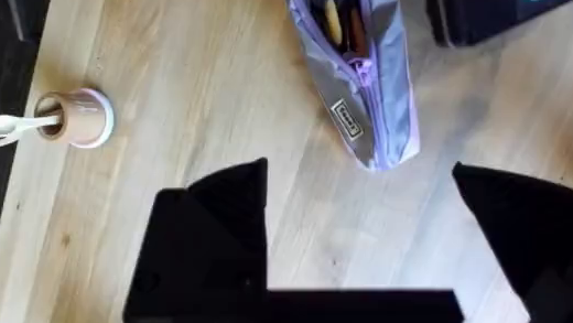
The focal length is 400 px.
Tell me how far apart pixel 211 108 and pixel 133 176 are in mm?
142

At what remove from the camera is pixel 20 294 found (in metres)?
0.578

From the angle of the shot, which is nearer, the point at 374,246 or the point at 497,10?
the point at 497,10

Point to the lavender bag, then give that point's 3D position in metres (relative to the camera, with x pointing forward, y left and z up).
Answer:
(367, 71), at (0.352, -0.070, 0.079)

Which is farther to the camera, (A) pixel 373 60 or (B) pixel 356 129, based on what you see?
(B) pixel 356 129

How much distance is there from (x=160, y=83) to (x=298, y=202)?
0.233 m

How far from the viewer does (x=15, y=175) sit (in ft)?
1.877

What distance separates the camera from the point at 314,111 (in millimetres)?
460

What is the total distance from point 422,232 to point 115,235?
1.277 feet

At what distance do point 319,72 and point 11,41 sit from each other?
60.39 inches

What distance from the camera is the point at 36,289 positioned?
57.0 cm

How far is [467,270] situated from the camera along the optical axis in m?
0.428

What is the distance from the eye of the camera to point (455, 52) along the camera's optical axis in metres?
0.420

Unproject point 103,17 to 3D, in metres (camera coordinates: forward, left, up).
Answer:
(0.527, 0.248, 0.195)

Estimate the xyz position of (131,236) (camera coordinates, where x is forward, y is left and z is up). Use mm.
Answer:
(528, 206, -100)

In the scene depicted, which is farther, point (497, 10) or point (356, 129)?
point (356, 129)

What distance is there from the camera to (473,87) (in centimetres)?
41.9

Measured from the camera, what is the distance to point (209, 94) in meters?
0.492
